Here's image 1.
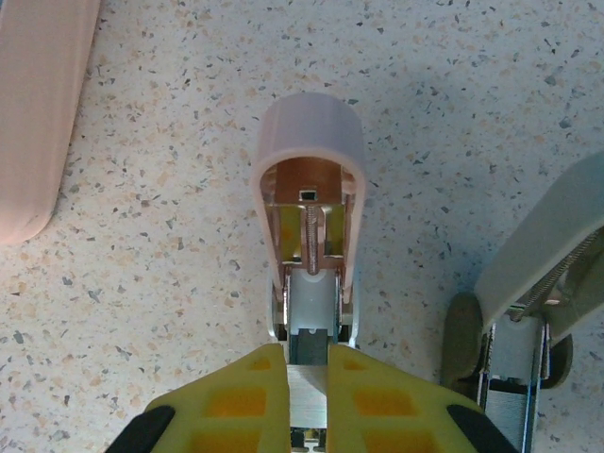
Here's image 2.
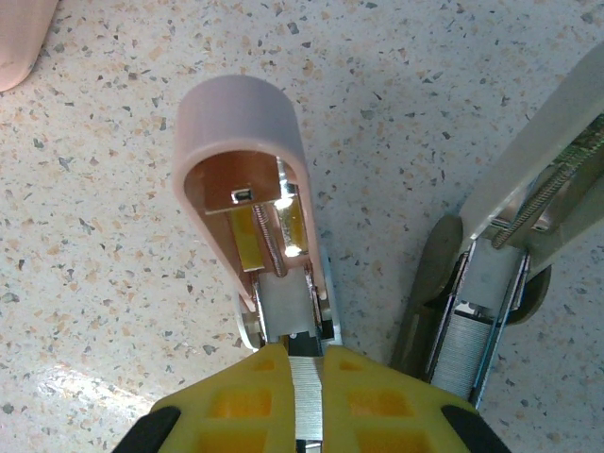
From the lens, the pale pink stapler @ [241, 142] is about 52 mm away.
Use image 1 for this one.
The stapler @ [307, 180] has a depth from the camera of 80 mm.
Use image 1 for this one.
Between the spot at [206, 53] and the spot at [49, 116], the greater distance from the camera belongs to the spot at [206, 53].
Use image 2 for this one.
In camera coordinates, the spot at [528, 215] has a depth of 91 mm.
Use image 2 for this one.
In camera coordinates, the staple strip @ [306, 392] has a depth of 107 mm.
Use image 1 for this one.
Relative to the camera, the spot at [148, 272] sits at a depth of 135 mm.
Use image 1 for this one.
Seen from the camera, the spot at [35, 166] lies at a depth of 121 mm.
